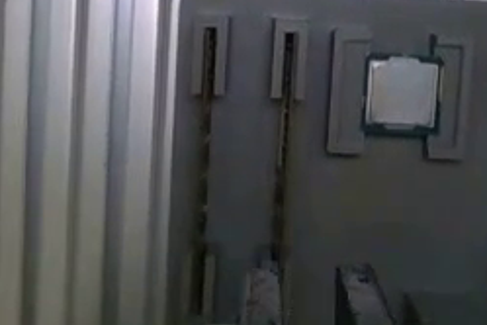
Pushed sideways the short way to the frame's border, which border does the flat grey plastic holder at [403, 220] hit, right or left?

Right.

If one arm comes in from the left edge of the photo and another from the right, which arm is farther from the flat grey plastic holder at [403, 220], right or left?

Left.

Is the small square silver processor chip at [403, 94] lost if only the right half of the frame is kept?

No.

